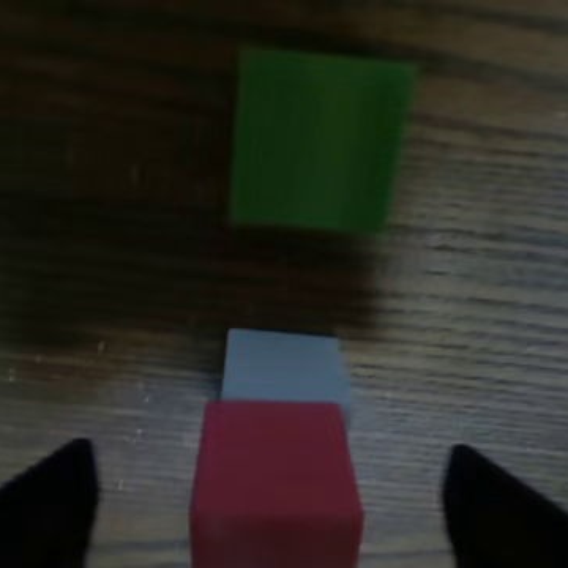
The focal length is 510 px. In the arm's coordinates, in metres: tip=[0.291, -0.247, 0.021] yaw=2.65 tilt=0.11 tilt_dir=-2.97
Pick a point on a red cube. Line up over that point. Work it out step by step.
Red cube: at (275, 483)
Going straight down, the gripper lands at: (261, 375)
Gap right in the image ≈ 0.001 m
Gap up in the image ≈ 0.012 m (measured parallel to the ground, though from here the point appears below the landing spot)
Image right, in the arm's axes = (cos(yaw), sin(yaw)) = (cos(2.65), sin(2.65)) = (-0.882, 0.472)
Image up, in the arm's axes = (-sin(yaw), cos(yaw)) = (-0.472, -0.882)
Move = gap right × image right + gap up × image up = 0.001 × (-0.882, 0.472) + 0.012 × (-0.472, -0.882) = (-0.007, -0.010) m
New position = tip + move = (0.291, -0.247) + (-0.007, -0.010) = (0.284, -0.257) m
Length of the move = √((-0.007)² + (-0.010)²) = 0.012 m
Lined up before moving (within 0.02 m)? 0.012 < 0.02, so yes
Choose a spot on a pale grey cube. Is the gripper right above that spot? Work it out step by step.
Pale grey cube: at (283, 366)
Going straight down, the gripper lands at: (261, 375)
Gap right in the image ≈ 0.005 m
Gap up in the image ≈ 0.012 m
Image right, in the arm's axes = (cos(yaw), sin(yaw)) = (cos(2.65), sin(2.65)) = (-0.882, 0.472)
Image up, in the arm's axes = (-sin(yaw), cos(yaw)) = (-0.472, -0.882)
Move = gap right × image right + gap up × image up = 0.005 × (-0.882, 0.472) + 0.012 × (-0.472, -0.882) = (-0.010, -0.008) m
New position = tip + move = (0.291, -0.247) + (-0.010, -0.008) = (0.281, -0.255) m
Length of the move = √((-0.010)² + (-0.008)²) = 0.013 m
Lined up (within 0.02 m)? 0.013 < 0.02, so yes
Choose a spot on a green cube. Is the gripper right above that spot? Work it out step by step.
Green cube: at (321, 141)
Going straight down, the gripper lands at: (261, 375)
Gap right in the image ≈ 0.009 m
Gap up in the image ≈ 0.061 m
Image right, in the arm's axes = (cos(yaw), sin(yaw)) = (cos(2.65), sin(2.65)) = (-0.882, 0.472)
Image up, in the arm's axes = (-sin(yaw), cos(yaw)) = (-0.472, -0.882)
Move = gap right × image right + gap up × image up = 0.009 × (-0.882, 0.472) + 0.061 × (-0.472, -0.882) = (-0.037, -0.050) m
New position = tip + move = (0.291, -0.247) + (-0.037, -0.050) = (0.254, -0.297) m
Length of the move = √((-0.037)² + (-0.050)²) = 0.062 m
Lined up (within 0.02 m)? 0.062 ≥ 0.02, so no
